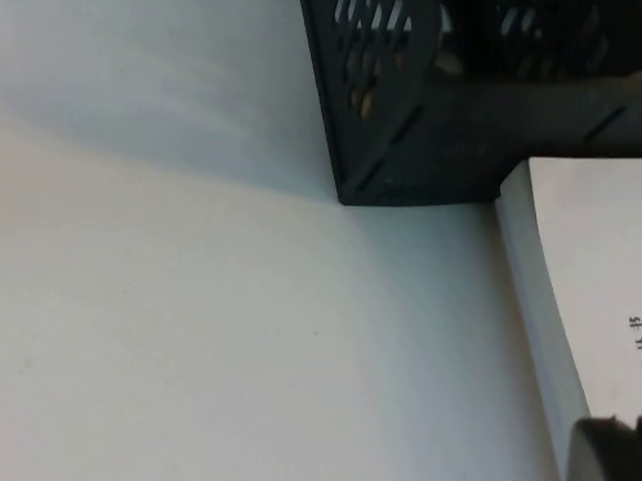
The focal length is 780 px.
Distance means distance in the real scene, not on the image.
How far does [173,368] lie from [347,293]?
8.4 centimetres

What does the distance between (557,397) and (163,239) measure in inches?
6.92

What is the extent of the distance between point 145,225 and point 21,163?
0.056 meters

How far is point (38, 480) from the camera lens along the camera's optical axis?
0.895ft

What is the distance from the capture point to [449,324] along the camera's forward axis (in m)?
0.350

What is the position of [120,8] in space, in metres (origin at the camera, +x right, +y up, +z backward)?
(-0.095, 0.110, -0.378)

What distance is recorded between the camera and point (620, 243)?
34.2 cm

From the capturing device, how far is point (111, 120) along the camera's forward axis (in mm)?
348

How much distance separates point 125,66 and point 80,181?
0.065 meters

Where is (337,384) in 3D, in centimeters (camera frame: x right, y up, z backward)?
(0.7, -6.0, -32.2)

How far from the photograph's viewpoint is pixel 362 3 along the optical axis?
333 mm

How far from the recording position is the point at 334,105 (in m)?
0.366

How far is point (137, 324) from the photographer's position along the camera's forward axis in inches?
12.16

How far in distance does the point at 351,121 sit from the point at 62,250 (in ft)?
0.436

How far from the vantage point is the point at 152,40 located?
1.228 feet

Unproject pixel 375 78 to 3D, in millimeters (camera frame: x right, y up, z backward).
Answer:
(22, 66, -318)

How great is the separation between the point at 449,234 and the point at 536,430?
0.099 m

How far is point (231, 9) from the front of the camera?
1.304 feet
